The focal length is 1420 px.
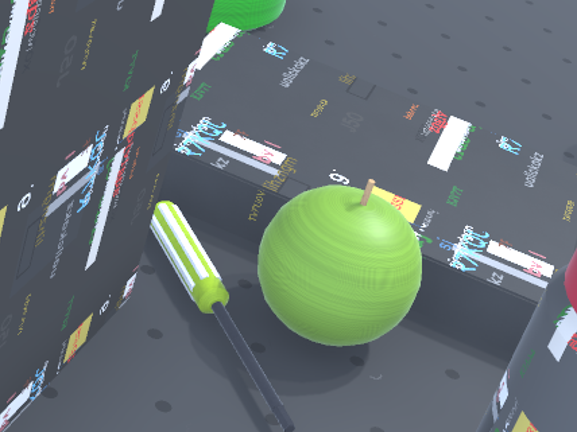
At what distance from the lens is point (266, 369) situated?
1.700 feet

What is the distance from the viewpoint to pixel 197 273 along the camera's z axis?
1.757ft

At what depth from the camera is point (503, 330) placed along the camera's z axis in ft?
1.87

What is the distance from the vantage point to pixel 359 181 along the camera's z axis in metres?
0.60

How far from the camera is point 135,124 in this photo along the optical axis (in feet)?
1.45
